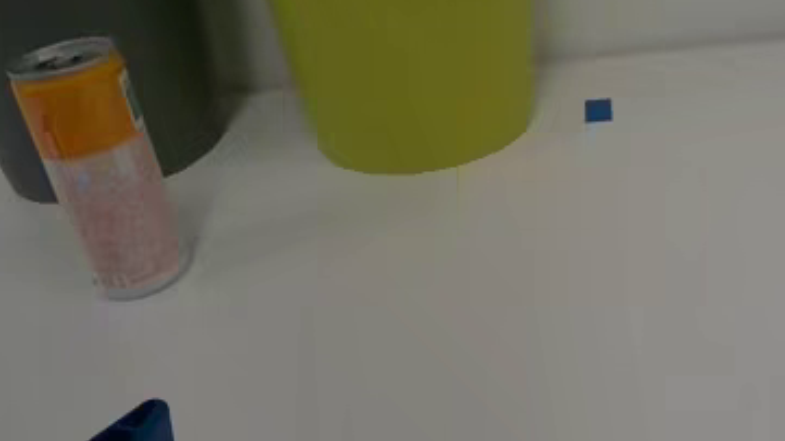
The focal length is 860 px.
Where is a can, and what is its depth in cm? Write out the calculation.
Location: (83, 111)
Edge pixels: (58, 45), (141, 294)
Size in the image = √((141 - 58)² + (294 - 45)²) = 262 px
Physical size ≈ 13.7 cm
Depth = focal length · physical size / size in the image = 860 · 13.7 / 262 = 45.0 cm
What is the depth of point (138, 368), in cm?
40.7
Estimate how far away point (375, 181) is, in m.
0.55
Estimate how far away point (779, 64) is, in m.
0.64
